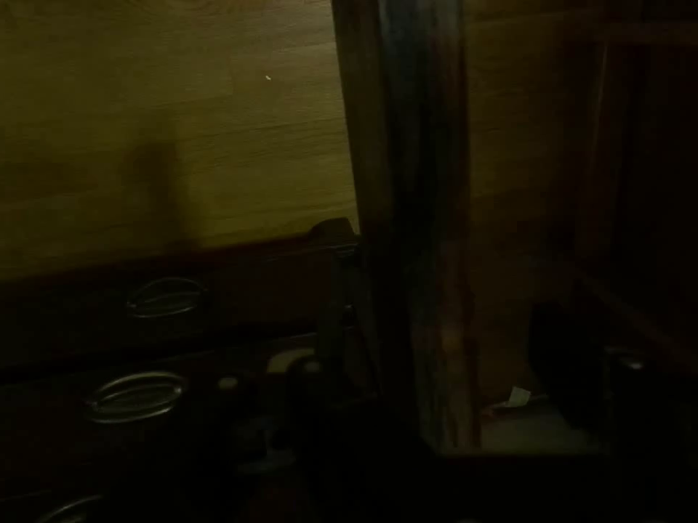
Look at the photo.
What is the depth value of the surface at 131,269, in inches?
36.7
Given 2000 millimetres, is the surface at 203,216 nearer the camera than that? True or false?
true
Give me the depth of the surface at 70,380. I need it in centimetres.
57.6
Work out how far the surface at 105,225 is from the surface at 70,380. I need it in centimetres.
38.8
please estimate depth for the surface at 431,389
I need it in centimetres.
14.6
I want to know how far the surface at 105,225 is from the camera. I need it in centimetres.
89.6
